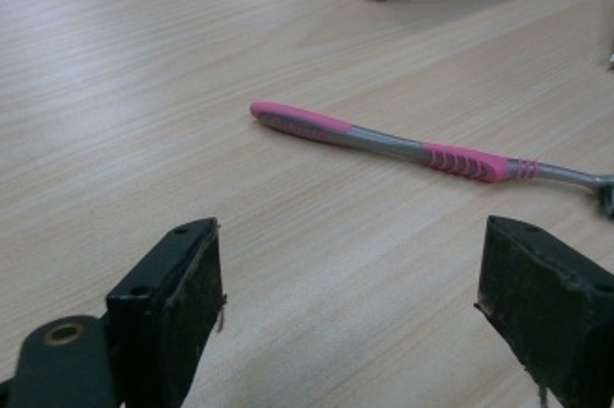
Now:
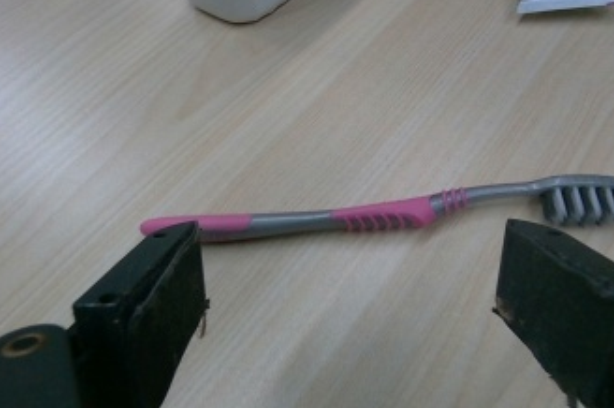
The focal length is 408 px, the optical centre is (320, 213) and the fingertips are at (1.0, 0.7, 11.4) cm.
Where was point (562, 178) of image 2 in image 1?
out of view
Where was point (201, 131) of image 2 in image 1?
[315, 61]
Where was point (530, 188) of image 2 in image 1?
[594, 180]
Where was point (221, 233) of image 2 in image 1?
[321, 131]
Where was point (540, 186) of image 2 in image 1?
[603, 180]
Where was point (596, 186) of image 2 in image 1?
out of view
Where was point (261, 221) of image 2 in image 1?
[359, 132]
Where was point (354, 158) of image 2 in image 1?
[446, 118]
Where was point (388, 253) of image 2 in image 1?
[454, 195]
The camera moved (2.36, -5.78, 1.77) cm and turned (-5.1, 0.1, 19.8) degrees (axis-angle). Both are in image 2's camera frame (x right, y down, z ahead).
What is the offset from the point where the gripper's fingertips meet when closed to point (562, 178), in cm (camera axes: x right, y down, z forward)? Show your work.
In image 1: out of view, so can't triangulate
Depth by eye ≈ 14.6 cm
Right of the camera = (x - centre x) × depth / focal length = (562 - 320) × 14.6 / 408 = 8.7 cm
Down from the camera = (y - centre y) × depth / focal length = (178 - 213) × 14.6 / 408 = -1.3 cm
Offset = (right, down, depth) - fingertips = (8.7, -1.3, 14.6) - (1.0, 0.7, 11.4) = (7.7, -2.0, 3.2) cm
Between the fingers? no
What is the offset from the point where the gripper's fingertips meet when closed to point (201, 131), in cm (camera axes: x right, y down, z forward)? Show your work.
In image 1: (315, 61)
Lens distortion: small
Corrected for the turn = (315, 61) rotated by (5.1, -0.1, -19.8) degrees = (255, 30)
Shift in y = 30 - 131 = -101 px
Pixels from centre = 30 - 213 = -183 px
Depth = (focal length × move down - pixels from centre × move ahead) / shift = (408 × (-5.78) - (-183) × 1.77) / (-101) = (-2358.24 - (-323.91)) / (-101) = -2034.33 / (-101) = 20.1 cm
Right of the camera = (x - centre x) × depth / focal length = (201 - 320) × 20.1 / 408 = -5.9 cm
Down from the camera = (y - centre y) × depth / focal length = (131 - 213) × 20.1 / 408 = -4.0 cm
Offset = (right, down, depth) - fingertips = (-5.9, -4.0, 20.1) - (1.0, 0.7, 11.4) = (-6.9, -4.7, 8.7) cm
Between the fingers? no
